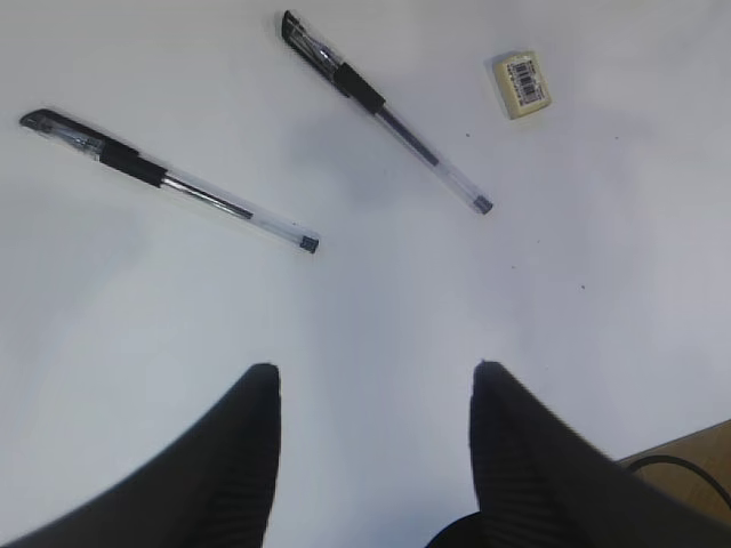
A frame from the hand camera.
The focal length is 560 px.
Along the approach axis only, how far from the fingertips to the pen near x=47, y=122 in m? Looks like 0.170 meters.
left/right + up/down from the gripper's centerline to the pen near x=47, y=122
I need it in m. Just 0.154 meters left and 0.035 meters up.
